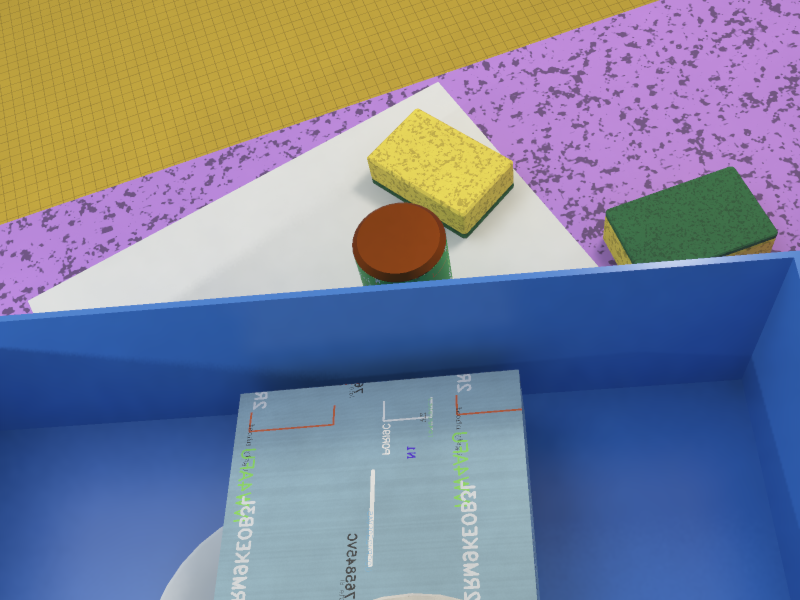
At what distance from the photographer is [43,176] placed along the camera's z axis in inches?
69.68

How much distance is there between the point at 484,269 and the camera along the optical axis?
77.4cm

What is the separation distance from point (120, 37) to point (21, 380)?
142.7cm

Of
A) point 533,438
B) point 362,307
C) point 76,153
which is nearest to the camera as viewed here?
point 362,307

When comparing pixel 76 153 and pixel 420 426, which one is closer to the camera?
pixel 420 426

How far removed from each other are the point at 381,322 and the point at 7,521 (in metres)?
0.338

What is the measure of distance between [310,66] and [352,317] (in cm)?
131.4

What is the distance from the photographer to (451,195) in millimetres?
772

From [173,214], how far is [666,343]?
44.7 cm

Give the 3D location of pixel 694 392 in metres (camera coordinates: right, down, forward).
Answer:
(0.217, 0.068, 0.695)

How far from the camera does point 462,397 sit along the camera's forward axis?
0.628m

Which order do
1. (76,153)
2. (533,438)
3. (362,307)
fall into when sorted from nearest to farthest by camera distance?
(362,307), (533,438), (76,153)

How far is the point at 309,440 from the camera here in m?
0.628

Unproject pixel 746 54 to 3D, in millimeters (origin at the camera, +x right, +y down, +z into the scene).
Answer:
(313, -222, 853)

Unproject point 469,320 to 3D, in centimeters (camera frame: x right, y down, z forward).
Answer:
(4.5, 1.3, 61.0)

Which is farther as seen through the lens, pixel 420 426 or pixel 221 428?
pixel 221 428

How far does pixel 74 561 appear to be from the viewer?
690 mm

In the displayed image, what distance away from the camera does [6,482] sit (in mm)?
729

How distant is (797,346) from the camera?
0.559 meters

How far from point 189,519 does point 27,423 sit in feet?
0.521

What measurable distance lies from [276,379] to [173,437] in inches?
4.36

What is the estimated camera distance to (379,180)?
0.819m
